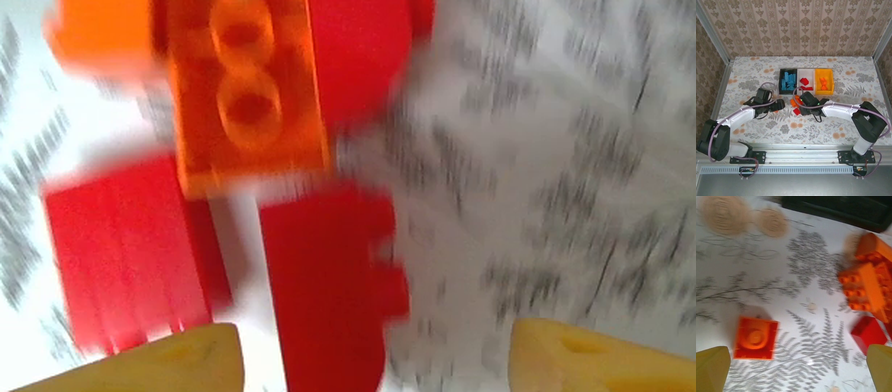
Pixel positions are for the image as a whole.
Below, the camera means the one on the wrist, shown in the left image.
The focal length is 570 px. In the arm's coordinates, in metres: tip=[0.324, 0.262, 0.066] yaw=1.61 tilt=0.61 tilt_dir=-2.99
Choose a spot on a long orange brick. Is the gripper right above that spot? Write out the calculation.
Long orange brick: pixel (242, 60)
Spot straight below the gripper: (380, 336)
Error right in the image: about -0.027 m
Error up in the image: about 0.054 m
Image right, in the arm's axes = (cos(yaw), sin(yaw)) = (cos(1.61), sin(1.61)) = (-0.039, 0.999)
Image up, in the arm's axes = (-sin(yaw), cos(yaw)) = (-0.999, -0.039)
Move = error right * image right + error up * image up = -0.027 * (-0.039, 0.999) + 0.054 * (-0.999, -0.039) = (-0.053, -0.029) m
New position = tip + move = (0.324, 0.262) + (-0.053, -0.029) = (0.271, 0.233) m
Length of the move = sqrt((-0.053)^2 + (-0.029)^2) = 0.060 m
Lined up (within 0.02 m)? 0.060 >= 0.02, so no
